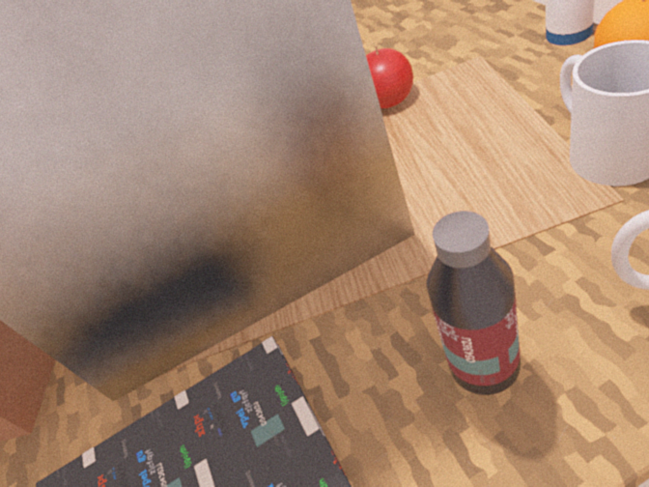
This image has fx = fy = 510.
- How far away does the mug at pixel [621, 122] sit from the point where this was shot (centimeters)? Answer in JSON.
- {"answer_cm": 39.2}
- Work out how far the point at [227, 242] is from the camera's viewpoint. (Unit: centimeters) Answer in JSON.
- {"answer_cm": 39.8}
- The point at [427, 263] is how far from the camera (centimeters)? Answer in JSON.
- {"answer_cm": 44.8}
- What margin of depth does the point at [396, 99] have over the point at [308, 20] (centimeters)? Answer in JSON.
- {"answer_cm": 27.7}
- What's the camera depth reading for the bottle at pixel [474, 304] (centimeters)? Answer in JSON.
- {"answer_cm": 28.3}
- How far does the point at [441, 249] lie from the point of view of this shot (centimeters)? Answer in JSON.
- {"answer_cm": 26.9}
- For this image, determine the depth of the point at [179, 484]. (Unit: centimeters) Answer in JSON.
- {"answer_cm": 37.2}
